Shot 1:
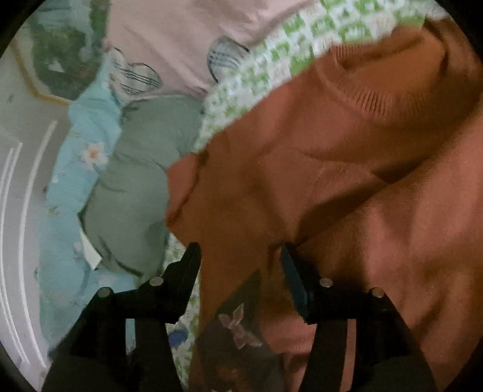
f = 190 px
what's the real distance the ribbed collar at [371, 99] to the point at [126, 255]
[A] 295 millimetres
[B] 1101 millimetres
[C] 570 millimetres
C
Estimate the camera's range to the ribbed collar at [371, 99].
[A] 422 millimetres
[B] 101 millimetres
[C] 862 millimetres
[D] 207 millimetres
B
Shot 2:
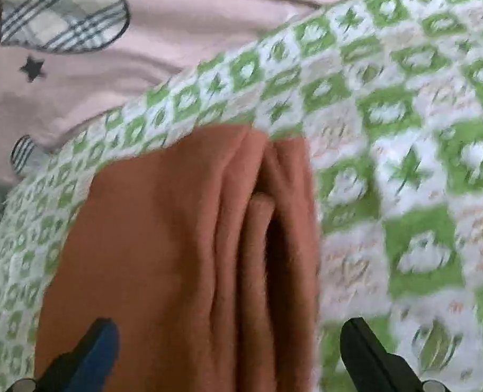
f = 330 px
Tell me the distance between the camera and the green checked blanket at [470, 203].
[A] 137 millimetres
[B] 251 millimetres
A
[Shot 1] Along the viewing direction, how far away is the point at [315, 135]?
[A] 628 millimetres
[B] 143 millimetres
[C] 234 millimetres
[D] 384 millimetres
B
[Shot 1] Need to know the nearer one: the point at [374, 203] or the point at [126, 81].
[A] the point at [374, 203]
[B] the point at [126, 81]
A
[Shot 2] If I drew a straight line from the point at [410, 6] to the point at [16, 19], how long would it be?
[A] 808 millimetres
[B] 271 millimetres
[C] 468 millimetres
C
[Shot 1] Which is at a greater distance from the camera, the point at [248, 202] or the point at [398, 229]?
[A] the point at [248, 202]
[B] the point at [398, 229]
A
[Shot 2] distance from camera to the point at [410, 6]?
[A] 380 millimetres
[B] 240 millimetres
B
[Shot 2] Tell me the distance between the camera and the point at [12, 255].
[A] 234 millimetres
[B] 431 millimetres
B
